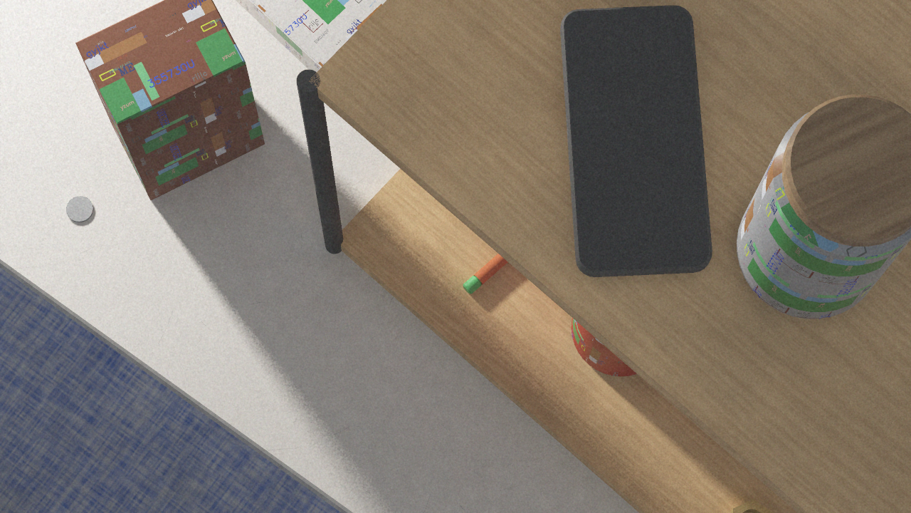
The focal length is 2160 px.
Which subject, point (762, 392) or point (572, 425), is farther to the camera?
point (572, 425)

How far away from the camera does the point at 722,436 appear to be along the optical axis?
1.12m

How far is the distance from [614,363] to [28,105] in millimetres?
451

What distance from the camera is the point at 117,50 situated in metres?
1.35

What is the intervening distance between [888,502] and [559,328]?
1.275ft

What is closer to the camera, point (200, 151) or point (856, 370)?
point (856, 370)

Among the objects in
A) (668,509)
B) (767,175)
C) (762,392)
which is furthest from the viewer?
(668,509)

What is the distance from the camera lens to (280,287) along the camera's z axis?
1480mm

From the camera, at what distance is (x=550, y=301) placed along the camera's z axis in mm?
1464

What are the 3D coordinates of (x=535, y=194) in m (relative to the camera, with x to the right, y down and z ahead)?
(0.043, -0.033, 1.151)

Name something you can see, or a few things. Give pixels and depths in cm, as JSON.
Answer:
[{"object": "coin", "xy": [80, 209], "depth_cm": 149.1}, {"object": "phone", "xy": [635, 142], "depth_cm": 115.0}]

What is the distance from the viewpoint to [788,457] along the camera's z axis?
1.11 metres

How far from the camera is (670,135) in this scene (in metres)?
1.15

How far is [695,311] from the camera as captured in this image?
1135 mm

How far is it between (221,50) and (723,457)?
0.43 meters

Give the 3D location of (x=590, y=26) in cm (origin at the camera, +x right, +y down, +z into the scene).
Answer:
(7.3, -12.4, 116.7)

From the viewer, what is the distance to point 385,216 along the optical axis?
1.48m

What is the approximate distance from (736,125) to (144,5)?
53.6 centimetres
